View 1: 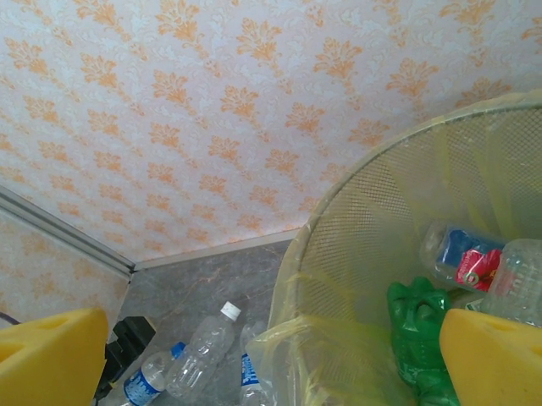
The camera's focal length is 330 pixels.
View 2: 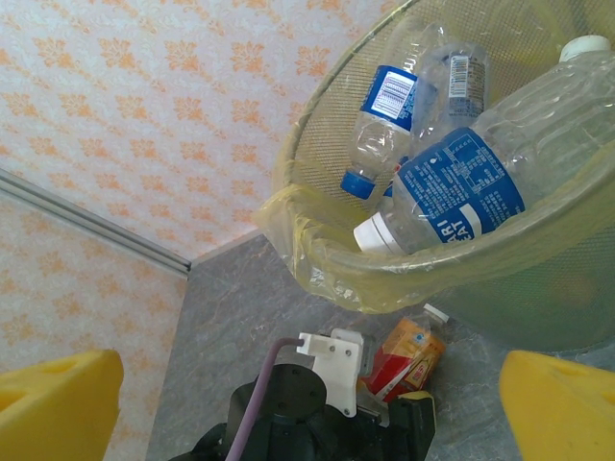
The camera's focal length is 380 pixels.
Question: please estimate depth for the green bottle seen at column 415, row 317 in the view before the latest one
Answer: Roughly 12.5in.

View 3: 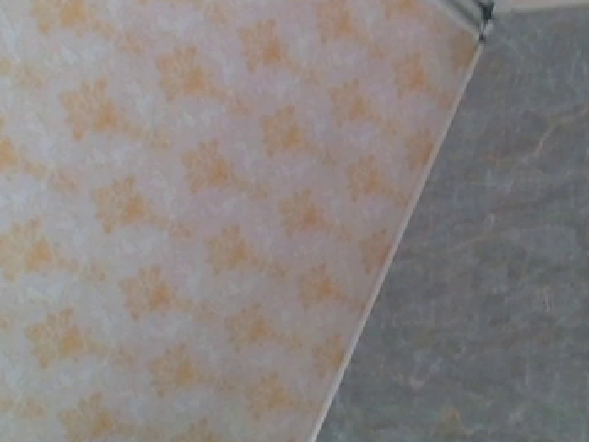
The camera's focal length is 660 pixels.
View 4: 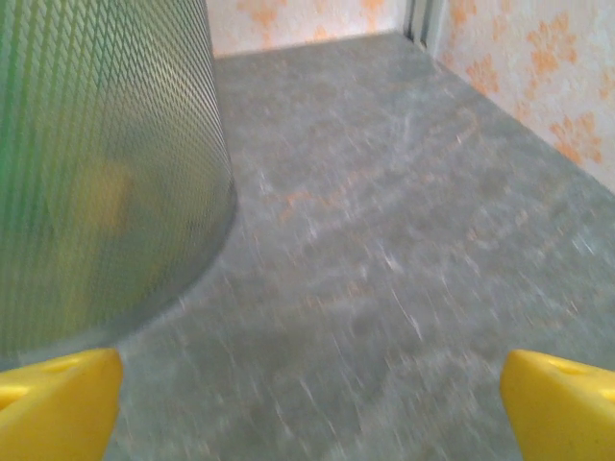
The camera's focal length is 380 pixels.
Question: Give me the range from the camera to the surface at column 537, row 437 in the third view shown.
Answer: Roughly 20.0in.

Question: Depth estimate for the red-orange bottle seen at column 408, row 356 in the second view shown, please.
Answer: Roughly 15.9in.

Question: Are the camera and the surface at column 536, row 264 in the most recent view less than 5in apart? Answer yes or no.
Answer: No.

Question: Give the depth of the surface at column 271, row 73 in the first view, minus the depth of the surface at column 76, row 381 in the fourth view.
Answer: 13.4in.

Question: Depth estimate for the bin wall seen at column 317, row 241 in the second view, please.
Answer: Roughly 9.9in.

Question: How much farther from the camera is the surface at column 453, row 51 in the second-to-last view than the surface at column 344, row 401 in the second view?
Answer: 19.1in.

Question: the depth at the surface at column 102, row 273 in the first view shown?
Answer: Roughly 33.4in.

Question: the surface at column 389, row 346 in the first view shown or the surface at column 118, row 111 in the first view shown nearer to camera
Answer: The surface at column 389, row 346 in the first view shown.

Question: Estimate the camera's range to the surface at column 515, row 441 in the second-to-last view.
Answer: Roughly 20.6in.

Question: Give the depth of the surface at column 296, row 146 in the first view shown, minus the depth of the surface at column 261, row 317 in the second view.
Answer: -7.4in.

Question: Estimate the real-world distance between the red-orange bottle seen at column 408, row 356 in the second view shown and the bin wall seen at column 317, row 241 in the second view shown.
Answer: Roughly 8.8in.

